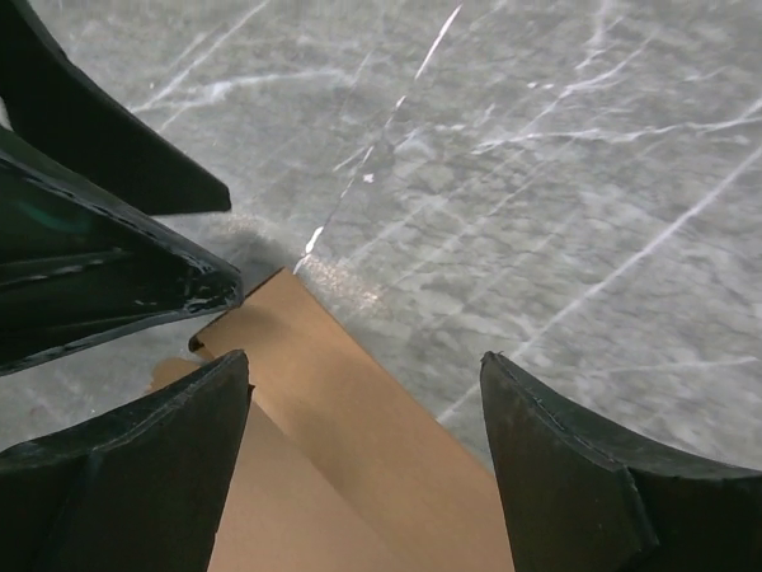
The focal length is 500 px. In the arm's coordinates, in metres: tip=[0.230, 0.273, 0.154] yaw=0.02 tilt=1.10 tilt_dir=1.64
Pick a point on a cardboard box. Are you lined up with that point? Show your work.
Cardboard box: at (328, 467)
Where the gripper would land, going straight down: (378, 375)
Error right in the image ≈ -0.019 m
Error up in the image ≈ -0.034 m
Image right, in the arm's axes = (cos(yaw), sin(yaw)) = (cos(0.02), sin(0.02)) = (1.000, 0.020)
Image up, in the arm's axes = (-sin(yaw), cos(yaw)) = (-0.020, 1.000)
Move = error right · image right + error up · image up = -0.019 · (1.000, 0.020) + (-0.034) · (-0.020, 1.000) = (-0.018, -0.034) m
Target = tip + move = (0.230, 0.273) + (-0.018, -0.034) = (0.212, 0.239) m
Length of the move = √((-0.018)² + (-0.034)²) = 0.038 m
Lined up (within 0.02 m)? 0.038 ≥ 0.02, so no
